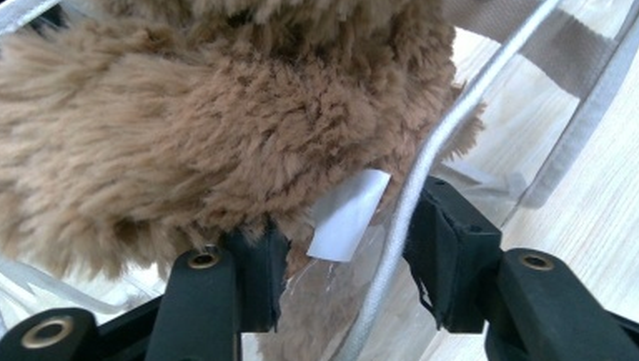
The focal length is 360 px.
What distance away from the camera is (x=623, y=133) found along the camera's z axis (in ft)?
0.89

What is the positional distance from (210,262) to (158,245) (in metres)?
0.01

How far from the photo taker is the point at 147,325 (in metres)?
0.07

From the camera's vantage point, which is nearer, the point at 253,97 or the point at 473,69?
the point at 253,97

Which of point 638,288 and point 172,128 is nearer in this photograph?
point 172,128

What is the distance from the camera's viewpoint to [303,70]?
0.08 m

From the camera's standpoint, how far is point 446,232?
0.08m

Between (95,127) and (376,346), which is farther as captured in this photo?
(376,346)

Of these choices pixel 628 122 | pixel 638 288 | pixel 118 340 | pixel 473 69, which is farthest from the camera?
pixel 473 69

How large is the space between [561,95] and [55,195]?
0.35 metres

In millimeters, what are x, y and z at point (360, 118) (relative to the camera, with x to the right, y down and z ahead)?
(9, -14, 83)

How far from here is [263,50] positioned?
0.250ft

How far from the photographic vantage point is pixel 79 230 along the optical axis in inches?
2.84

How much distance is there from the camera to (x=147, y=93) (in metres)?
0.07

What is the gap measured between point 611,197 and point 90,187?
1.000 ft

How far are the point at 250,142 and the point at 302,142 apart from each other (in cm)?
1.1

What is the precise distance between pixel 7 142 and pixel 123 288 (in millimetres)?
260

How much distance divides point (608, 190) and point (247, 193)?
0.916 ft

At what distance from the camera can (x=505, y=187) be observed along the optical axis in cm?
27.0

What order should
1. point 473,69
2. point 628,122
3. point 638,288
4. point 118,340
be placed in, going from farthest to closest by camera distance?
point 473,69
point 628,122
point 638,288
point 118,340

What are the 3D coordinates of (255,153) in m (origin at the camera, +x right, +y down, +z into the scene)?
(-0.013, -0.006, 0.076)

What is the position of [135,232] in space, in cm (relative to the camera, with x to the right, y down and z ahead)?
(-3.9, 1.1, 7.6)

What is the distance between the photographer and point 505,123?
302mm
